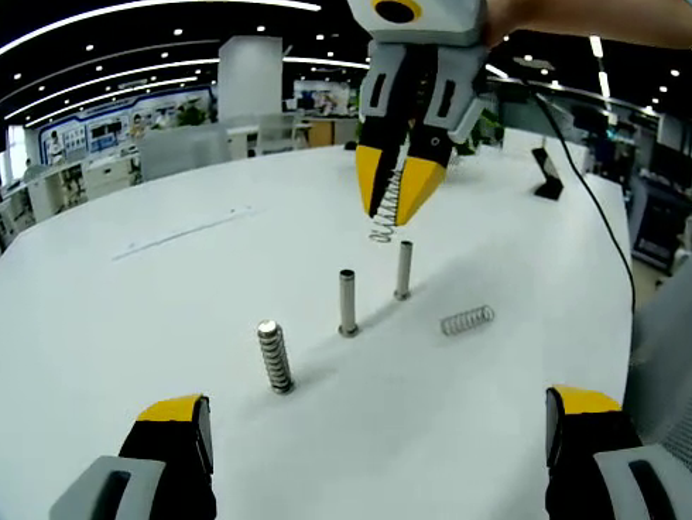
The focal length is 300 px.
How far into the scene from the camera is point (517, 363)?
0.21 m

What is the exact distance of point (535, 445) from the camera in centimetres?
13.8

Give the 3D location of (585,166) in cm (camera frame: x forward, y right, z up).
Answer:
(107.8, 117.5, 47.3)

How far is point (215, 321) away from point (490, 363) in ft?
0.81

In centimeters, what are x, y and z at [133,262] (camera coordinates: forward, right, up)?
(36.2, -31.7, -0.4)

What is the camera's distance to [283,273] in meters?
0.34

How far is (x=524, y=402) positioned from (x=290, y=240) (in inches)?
13.56

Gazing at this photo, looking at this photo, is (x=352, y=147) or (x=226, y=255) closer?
(x=226, y=255)

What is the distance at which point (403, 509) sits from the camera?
0.12 metres

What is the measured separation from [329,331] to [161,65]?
736.0 centimetres

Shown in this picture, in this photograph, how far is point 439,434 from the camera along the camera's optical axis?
0.16m

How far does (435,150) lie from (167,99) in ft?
23.28

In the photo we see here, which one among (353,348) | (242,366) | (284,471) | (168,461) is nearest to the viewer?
(168,461)

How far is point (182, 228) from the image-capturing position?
1.530 ft

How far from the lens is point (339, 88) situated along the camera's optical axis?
5.87 meters

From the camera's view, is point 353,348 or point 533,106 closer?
point 353,348

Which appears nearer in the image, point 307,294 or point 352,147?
point 307,294

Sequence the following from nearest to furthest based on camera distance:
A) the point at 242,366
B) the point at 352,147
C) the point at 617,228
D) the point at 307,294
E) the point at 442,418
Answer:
the point at 442,418 < the point at 242,366 < the point at 307,294 < the point at 617,228 < the point at 352,147

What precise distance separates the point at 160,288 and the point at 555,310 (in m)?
0.45

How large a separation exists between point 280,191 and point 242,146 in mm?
2373

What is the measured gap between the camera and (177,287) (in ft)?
1.01

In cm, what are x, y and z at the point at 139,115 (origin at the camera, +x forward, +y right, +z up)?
(476.7, -457.9, 306.6)

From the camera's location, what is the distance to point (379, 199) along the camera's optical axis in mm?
202
